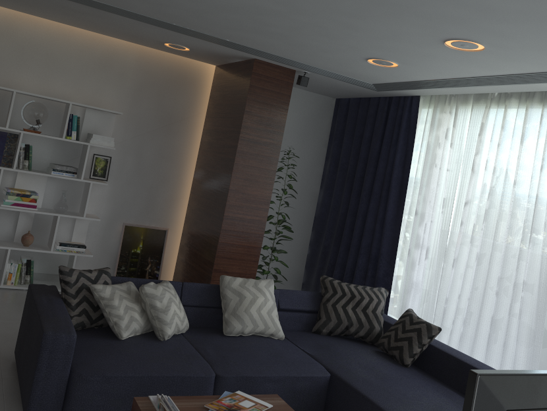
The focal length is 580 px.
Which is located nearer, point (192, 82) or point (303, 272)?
point (192, 82)

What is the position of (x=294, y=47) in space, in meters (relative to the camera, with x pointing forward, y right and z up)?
(4.61, 0.17, 1.27)

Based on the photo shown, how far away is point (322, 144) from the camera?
7095 millimetres

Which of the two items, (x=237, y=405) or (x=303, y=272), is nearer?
(x=237, y=405)

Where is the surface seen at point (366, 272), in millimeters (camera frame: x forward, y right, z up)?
(6186, 975, -694)

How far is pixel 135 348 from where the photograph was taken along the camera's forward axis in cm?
369

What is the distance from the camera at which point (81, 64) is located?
5.85m

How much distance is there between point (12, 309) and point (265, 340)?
7.31 feet

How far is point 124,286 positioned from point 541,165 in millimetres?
3203

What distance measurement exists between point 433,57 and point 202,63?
311 centimetres

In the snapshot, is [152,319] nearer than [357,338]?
Yes

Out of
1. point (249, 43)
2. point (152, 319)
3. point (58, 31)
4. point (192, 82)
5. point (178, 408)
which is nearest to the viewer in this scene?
point (178, 408)

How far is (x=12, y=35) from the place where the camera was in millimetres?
5538

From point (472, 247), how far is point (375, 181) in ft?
4.69

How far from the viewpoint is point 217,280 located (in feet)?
18.3

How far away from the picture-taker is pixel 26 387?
132 inches

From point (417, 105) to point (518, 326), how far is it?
7.75ft

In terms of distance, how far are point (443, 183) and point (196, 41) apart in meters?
2.63

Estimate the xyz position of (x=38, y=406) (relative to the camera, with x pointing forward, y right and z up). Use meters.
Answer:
(3.22, -1.22, -1.04)

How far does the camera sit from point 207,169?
6083 mm

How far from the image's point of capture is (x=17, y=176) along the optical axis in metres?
5.73

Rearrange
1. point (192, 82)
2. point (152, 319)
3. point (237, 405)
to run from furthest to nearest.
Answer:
point (192, 82), point (152, 319), point (237, 405)

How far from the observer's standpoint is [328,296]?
193 inches
